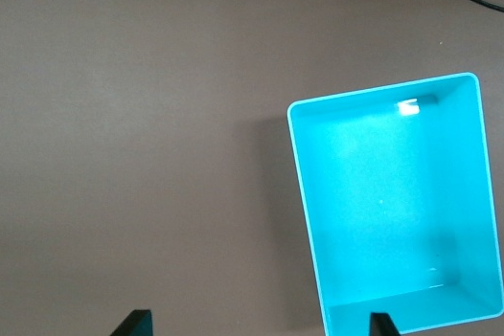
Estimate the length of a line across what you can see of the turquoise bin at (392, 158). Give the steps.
Real size ≈ 25.4 cm
Edge pixels: (306, 225), (491, 193)
Size in pixels = sqrt((491 - 306)^2 + (225 - 193)^2) = 188 px
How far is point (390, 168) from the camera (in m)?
0.561
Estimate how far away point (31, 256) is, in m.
0.559
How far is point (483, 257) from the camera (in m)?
0.491
